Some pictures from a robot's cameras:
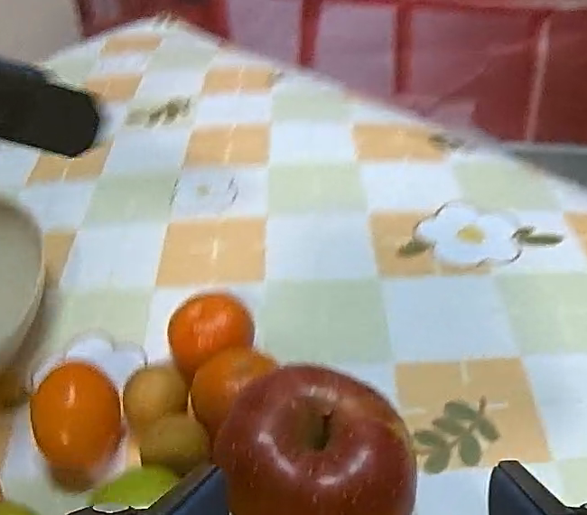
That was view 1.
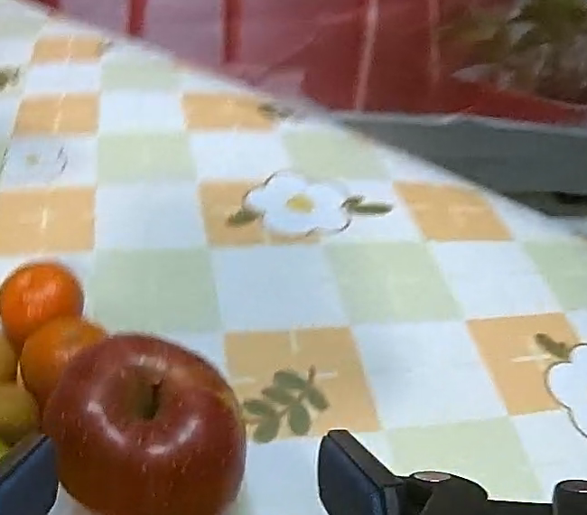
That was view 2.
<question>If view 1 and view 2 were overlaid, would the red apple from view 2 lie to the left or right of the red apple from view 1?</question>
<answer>left</answer>
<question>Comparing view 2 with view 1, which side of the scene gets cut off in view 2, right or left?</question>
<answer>left</answer>
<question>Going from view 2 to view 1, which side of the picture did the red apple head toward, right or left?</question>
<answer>right</answer>
